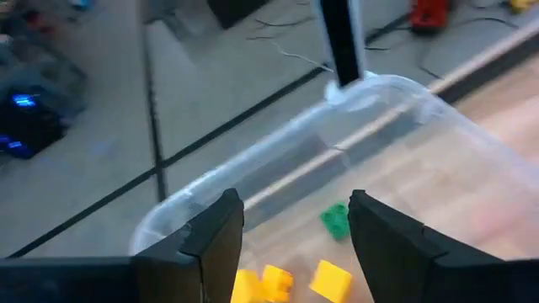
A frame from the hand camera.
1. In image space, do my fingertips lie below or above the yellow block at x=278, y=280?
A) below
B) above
B
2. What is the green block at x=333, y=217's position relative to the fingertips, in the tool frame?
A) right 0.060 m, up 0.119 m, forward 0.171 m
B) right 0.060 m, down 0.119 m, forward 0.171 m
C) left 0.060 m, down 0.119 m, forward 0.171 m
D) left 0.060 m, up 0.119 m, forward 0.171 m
B
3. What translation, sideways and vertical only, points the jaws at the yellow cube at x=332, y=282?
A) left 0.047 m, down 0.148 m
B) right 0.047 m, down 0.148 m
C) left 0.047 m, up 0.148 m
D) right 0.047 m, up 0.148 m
B
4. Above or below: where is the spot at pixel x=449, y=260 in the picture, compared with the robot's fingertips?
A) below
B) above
A
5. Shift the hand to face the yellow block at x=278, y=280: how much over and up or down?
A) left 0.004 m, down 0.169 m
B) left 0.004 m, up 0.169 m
A
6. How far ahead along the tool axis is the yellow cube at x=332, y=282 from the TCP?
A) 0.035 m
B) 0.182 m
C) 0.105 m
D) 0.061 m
C
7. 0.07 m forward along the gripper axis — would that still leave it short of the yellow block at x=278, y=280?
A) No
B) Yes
B
